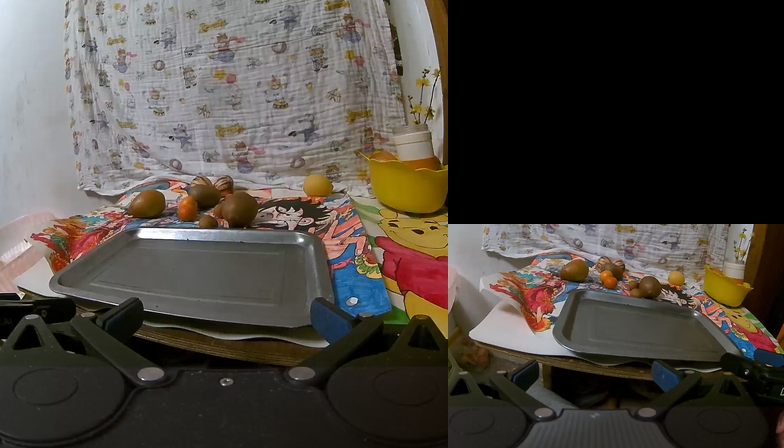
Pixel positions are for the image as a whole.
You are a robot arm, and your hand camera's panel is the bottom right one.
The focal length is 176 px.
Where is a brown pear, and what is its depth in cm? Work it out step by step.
Location: (575, 270)
Opposite edges: (561, 268), (589, 272)
Span in pixels = √((589 − 561)² + (272 − 268)²) = 28 px
Physical span ≈ 6.8 cm
Depth = focal length × physical span / span in pixels = 176 × 6.8 / 28 = 42.7 cm
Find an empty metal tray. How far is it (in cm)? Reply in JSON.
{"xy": [641, 329], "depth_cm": 27.8}
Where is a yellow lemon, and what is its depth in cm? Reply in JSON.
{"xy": [676, 278], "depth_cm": 53.1}
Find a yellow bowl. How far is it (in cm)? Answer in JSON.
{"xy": [724, 289], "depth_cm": 45.9}
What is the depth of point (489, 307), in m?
0.766
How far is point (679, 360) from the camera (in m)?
0.199
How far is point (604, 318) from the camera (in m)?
0.289
